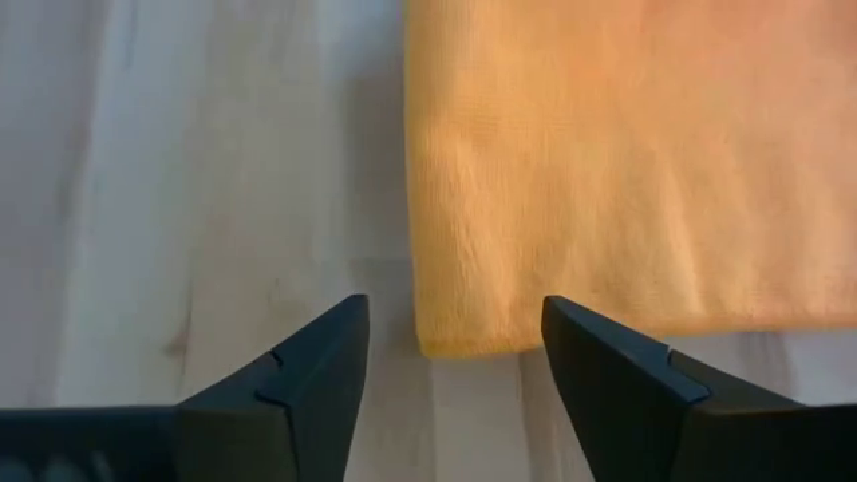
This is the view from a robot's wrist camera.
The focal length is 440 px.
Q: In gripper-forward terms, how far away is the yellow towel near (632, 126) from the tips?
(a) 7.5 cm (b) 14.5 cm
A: a
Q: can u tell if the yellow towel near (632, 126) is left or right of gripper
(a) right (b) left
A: a
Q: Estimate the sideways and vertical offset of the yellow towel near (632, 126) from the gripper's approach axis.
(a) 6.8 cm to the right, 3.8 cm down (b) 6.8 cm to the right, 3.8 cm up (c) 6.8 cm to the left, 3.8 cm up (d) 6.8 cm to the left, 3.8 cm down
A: b
